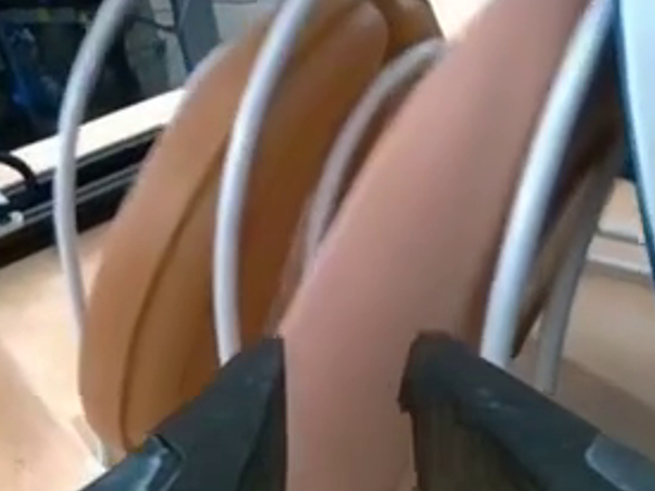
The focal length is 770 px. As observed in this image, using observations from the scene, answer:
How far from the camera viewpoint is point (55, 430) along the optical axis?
1.113 feet

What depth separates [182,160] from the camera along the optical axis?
18.8 centimetres

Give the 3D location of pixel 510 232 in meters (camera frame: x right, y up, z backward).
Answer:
(0.031, 0.002, -0.134)

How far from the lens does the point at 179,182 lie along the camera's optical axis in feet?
0.61

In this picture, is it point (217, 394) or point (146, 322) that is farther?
point (146, 322)

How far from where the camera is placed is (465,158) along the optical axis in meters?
0.14

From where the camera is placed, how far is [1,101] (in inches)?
85.51

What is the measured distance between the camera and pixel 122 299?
0.629ft

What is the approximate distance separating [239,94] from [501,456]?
133 millimetres

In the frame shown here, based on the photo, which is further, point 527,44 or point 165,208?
point 165,208

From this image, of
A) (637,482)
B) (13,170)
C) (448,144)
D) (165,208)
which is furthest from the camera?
(13,170)

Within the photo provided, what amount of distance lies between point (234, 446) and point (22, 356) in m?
0.35

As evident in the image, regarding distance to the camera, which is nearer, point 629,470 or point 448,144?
point 629,470

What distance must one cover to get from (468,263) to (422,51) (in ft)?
0.33

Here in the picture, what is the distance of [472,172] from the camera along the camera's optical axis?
0.14 meters

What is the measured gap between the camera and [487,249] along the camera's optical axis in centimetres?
14.1

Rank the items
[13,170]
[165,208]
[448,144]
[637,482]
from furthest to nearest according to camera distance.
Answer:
[13,170], [165,208], [448,144], [637,482]

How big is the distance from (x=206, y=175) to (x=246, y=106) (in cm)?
1.9

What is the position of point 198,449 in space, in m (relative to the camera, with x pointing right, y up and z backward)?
(-0.012, -0.019, -0.071)

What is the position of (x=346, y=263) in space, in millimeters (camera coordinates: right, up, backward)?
(3, -3, -142)

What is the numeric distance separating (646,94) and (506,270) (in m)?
0.04

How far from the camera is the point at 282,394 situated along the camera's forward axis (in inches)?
3.54

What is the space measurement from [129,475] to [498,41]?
10.8 cm
